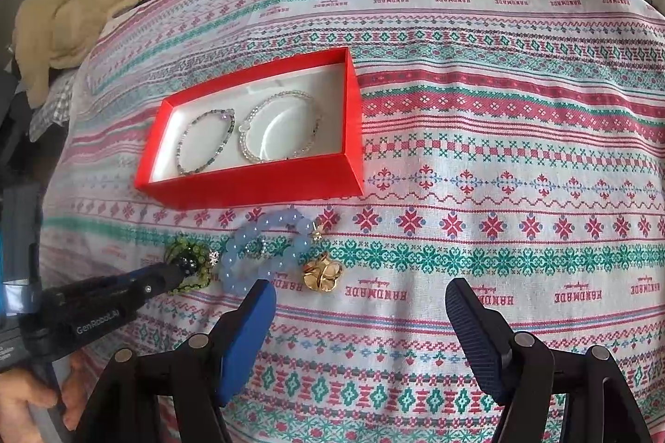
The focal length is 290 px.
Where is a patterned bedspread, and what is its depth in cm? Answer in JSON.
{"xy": [547, 136], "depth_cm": 18.8}
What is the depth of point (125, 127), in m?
0.273
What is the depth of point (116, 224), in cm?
22.7
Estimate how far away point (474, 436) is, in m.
0.127
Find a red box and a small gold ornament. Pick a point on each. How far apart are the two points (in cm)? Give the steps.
Red box: at (335, 174), depth: about 17.1 cm
Small gold ornament: at (322, 272), depth: about 18.4 cm
Difference in the image plane: about 6.4 cm
Depth difference = 18.4 - 17.1 = 1.3 cm
Total distance = sqrt(difference in the image plane^2 + depth difference^2) = sqrt(6.4^2 + 1.3^2) = 6.5 cm
